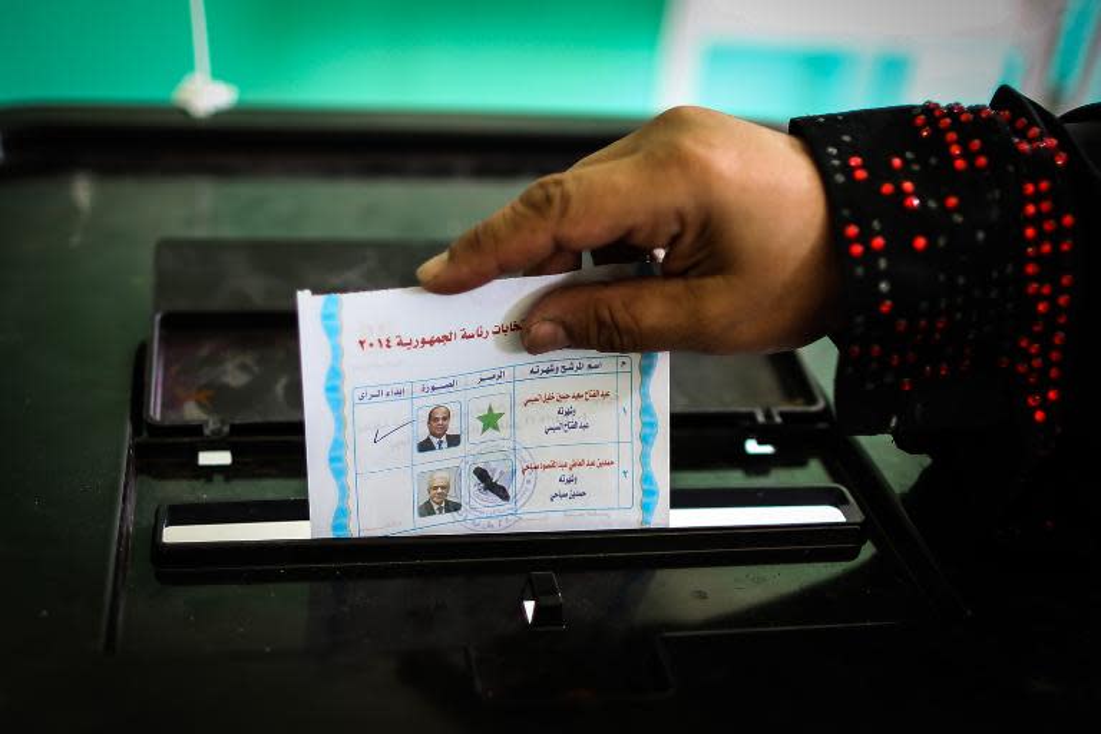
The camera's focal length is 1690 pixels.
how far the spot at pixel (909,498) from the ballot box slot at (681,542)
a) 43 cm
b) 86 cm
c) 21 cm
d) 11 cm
d) 11 cm
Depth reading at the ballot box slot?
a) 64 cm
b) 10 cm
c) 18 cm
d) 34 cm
a) 64 cm
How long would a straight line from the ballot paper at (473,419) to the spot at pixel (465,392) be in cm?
1 cm
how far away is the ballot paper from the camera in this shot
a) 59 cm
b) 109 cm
a) 59 cm
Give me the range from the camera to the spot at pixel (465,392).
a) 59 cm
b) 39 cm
a) 59 cm
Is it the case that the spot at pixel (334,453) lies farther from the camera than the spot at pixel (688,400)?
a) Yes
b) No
b) No
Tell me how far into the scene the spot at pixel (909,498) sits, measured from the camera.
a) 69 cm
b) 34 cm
a) 69 cm
